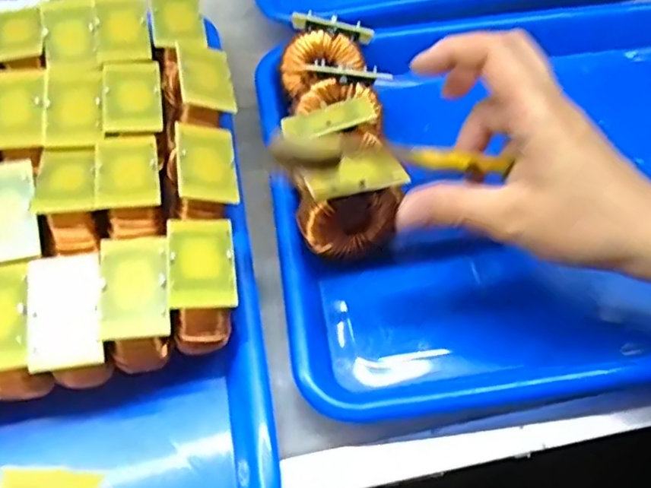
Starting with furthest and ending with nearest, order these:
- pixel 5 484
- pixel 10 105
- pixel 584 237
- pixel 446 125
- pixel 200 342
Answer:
pixel 446 125, pixel 10 105, pixel 200 342, pixel 584 237, pixel 5 484

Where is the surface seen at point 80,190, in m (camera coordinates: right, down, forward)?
(-0.119, -0.026, 0.293)

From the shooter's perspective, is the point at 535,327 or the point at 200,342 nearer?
the point at 200,342

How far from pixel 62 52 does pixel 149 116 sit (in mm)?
72

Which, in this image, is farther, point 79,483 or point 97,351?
point 97,351

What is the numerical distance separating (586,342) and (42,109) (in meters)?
0.316

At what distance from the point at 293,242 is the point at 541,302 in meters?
0.140

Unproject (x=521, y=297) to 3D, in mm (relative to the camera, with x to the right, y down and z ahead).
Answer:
(108, 30, 333)

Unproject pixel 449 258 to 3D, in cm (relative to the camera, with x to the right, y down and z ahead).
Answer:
(6.9, 0.8, 33.8)

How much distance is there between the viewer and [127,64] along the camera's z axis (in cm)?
33.7

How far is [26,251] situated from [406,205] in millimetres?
179

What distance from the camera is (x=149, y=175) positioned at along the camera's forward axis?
30.1 cm

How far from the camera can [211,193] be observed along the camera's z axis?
0.976 feet

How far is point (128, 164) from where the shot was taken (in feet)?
0.998

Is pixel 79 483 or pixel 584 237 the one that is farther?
pixel 584 237

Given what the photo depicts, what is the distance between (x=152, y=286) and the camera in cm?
27.2

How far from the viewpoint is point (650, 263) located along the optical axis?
0.250 meters

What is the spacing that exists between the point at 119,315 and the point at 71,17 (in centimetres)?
19.4

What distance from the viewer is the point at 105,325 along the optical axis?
0.261 m

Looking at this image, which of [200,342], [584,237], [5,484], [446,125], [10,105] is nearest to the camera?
[5,484]

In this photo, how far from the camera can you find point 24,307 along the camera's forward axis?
0.865 feet

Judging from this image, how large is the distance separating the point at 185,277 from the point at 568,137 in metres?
0.177

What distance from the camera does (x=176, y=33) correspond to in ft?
1.157
